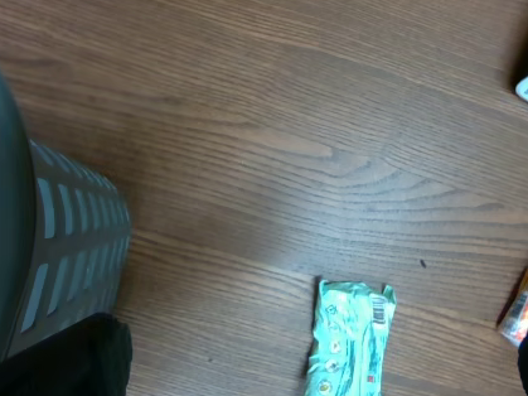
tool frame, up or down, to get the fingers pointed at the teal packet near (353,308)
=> Down.
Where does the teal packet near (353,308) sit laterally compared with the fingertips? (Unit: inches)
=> 1.2 inches right.
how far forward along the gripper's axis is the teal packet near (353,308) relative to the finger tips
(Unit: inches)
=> Approx. 8.5 inches.
